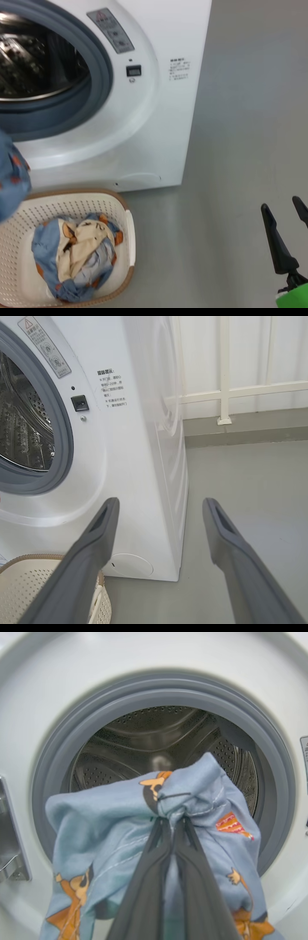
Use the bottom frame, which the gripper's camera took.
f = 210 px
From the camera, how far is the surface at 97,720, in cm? around 21.3 centimeters
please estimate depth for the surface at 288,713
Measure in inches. around 8.6 inches
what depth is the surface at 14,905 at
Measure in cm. around 27.8 centimeters
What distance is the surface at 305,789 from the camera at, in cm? around 25.1 centimeters
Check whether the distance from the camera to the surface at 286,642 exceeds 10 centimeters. yep
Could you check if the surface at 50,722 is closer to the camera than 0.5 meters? yep
